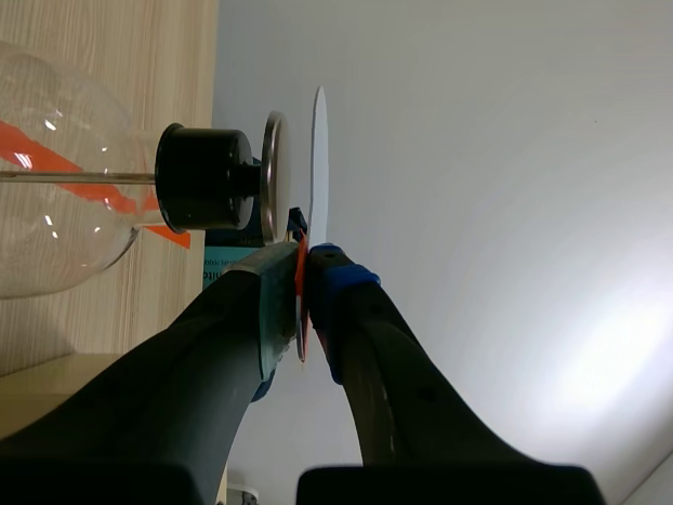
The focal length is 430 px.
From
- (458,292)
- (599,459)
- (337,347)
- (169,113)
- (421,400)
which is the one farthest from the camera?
(599,459)

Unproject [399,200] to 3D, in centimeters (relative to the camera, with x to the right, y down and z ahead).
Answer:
(16.3, -13.4, 109.3)

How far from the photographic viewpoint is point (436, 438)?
5.8 cm

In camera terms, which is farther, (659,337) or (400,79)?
(659,337)

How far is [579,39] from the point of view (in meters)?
0.89

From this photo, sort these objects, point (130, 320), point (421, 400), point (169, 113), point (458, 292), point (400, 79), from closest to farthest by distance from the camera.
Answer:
point (421, 400), point (130, 320), point (169, 113), point (400, 79), point (458, 292)

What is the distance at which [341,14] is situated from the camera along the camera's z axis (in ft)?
2.87

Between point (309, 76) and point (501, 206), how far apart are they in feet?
1.91

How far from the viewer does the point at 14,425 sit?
0.642 feet

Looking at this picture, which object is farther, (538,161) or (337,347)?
(538,161)

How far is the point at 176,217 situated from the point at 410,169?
95.2 centimetres

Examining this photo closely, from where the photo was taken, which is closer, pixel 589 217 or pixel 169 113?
pixel 169 113

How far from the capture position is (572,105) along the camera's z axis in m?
0.96

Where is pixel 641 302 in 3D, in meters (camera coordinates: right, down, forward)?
(0.928, 0.152, 1.259)

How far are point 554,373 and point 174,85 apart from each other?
4.922 ft

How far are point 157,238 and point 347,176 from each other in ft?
2.25

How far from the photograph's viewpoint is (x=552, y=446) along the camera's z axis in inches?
68.55

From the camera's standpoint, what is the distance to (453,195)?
3.551ft

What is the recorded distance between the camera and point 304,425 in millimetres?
1673

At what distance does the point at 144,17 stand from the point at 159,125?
9.8cm

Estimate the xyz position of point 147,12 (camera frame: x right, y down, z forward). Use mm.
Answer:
(-179, -228, 397)

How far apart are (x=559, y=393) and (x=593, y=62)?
3.774 ft

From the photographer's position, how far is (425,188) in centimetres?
107.4
